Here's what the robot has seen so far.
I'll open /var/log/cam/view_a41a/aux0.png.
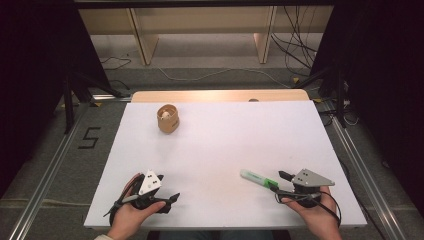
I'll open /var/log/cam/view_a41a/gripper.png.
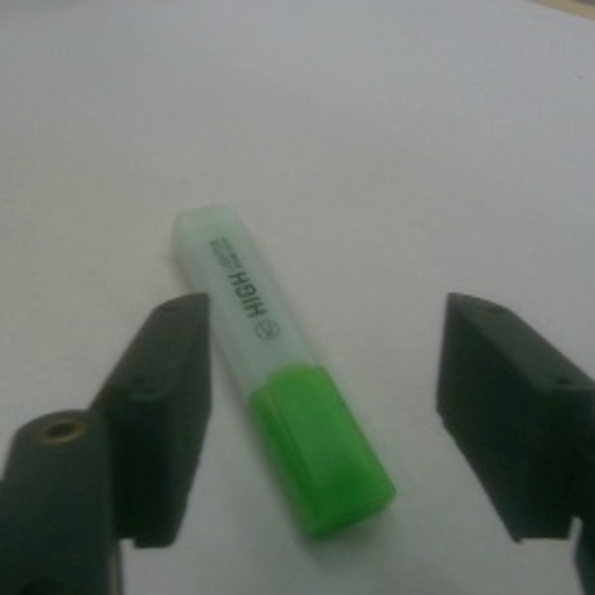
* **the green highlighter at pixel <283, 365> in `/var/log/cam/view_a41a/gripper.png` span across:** 2.5 centimeters
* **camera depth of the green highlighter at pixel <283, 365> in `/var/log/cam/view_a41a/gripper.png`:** 15.8 centimeters
